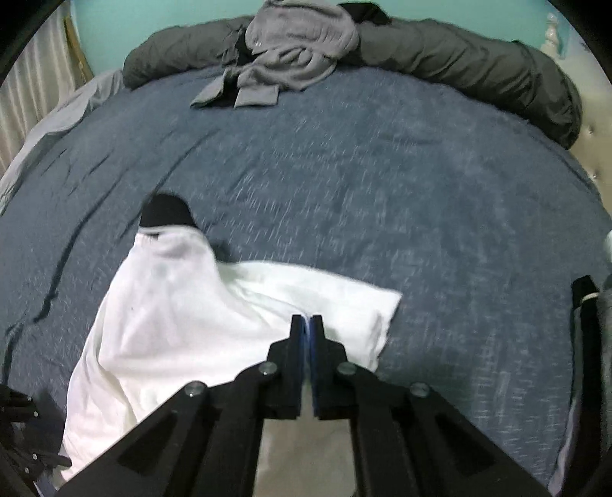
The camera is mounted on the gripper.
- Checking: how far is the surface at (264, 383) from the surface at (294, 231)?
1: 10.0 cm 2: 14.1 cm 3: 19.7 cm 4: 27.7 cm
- 2
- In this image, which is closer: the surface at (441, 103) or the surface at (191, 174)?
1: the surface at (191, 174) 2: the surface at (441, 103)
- 1
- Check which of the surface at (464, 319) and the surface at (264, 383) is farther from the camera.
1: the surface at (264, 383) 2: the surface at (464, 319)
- 2
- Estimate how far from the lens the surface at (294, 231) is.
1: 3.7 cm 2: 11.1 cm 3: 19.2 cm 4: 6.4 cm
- 3
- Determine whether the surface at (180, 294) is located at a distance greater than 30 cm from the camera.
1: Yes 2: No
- 2
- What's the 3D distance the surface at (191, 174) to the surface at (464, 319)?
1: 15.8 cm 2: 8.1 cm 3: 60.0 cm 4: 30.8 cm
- 4
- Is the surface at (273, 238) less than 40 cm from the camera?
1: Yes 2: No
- 1
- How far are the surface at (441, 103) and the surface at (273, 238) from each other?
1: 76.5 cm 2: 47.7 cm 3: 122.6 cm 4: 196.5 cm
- 2
